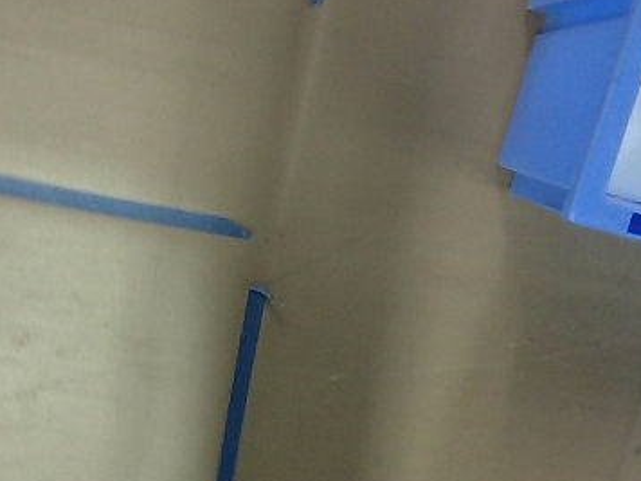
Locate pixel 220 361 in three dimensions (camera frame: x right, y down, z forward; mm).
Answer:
(-54, 66, 449)

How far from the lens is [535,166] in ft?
1.284

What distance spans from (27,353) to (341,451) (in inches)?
7.03

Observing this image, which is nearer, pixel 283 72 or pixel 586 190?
pixel 586 190

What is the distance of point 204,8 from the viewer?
415mm

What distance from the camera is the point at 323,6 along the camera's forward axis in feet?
1.379

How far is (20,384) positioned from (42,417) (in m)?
0.021

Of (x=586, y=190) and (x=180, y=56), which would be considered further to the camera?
(x=180, y=56)

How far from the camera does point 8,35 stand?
409 mm

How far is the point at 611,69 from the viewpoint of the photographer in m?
0.316

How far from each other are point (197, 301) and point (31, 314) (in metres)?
0.086

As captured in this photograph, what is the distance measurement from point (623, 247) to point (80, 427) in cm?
31.4

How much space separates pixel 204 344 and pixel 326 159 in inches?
4.68

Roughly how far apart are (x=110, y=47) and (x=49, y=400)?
188mm

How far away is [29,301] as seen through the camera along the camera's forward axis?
43.4 cm

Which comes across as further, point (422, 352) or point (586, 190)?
point (422, 352)

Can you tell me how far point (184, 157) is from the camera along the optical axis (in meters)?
0.428

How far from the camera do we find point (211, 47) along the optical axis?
0.419m

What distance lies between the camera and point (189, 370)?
44.9cm

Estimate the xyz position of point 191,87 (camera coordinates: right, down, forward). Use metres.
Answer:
(-0.065, -0.077, 0.422)

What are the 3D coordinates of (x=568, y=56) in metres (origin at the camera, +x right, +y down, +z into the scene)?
(0.113, -0.084, 0.385)
